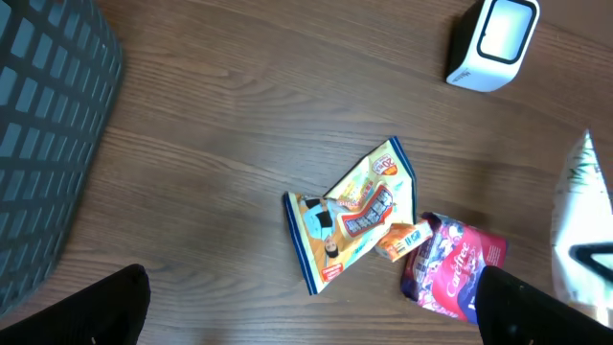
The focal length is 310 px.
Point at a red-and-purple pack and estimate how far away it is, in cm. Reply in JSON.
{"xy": [445, 264], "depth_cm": 43.6}
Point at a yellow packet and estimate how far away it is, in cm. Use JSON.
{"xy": [341, 221], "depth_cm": 42.1}
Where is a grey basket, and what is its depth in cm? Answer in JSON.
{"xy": [60, 48], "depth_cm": 27.3}
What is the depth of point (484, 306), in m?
0.085
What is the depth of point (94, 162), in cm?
41.3
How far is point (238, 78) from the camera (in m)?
0.451
